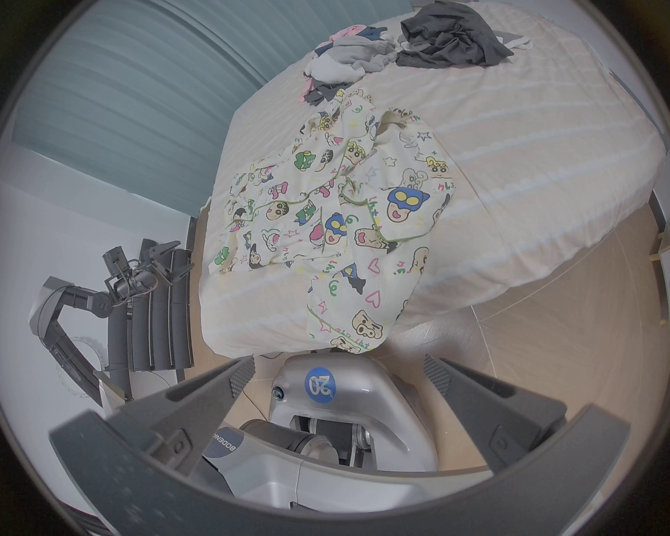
Depth to point x=185, y=281, please. Measure in centimeters.

152.3 cm

Quick check: how far is point x=467, y=255 from point x=388, y=142? Measure in centimeters.

22.1 cm

Along the viewing direction, how far away is point x=418, y=165? Measure in centimeters.

23.9 cm

Estimate depth: point x=183, y=247. Measure in centimeters.

166.4 cm

how far apart point x=459, y=181 and point x=241, y=407
Measure in centimeters.

143.4 cm

What's the range from the camera to point x=388, y=142? Measure in centimeters.

26.2 cm

